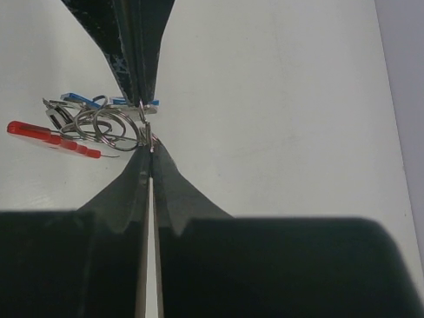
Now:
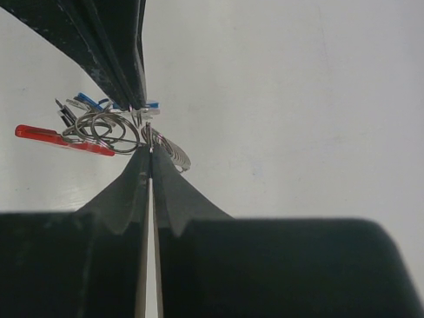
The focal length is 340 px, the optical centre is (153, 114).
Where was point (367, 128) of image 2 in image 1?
[317, 127]
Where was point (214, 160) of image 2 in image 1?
[181, 163]
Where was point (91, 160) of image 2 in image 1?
[63, 167]
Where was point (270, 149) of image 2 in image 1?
[233, 150]
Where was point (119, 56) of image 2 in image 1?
moved
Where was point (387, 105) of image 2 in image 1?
[334, 105]
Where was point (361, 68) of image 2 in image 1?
[310, 72]
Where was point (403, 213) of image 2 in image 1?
[350, 203]
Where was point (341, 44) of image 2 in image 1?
[293, 50]
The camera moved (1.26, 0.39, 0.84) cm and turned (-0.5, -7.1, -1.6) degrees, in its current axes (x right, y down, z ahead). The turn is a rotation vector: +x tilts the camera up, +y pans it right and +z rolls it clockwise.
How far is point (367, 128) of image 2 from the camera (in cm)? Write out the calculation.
Match in image 1: (317, 127)
Lens distortion: small
Without the rotation = (317, 127) rotated by (0.5, 7.1, 1.6) degrees = (372, 130)
Parallax in x = 372 - 367 = 5 px, too small to triangulate
Depth ~ 48.5 cm
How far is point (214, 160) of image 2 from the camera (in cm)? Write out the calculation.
Match in image 1: (181, 163)
Lens distortion: small
Without the rotation = (181, 163) rotated by (0.5, 7.1, 1.6) degrees = (223, 162)
Parallax in x = 223 - 214 = 9 px, too small to triangulate
Depth ~ 40.9 cm
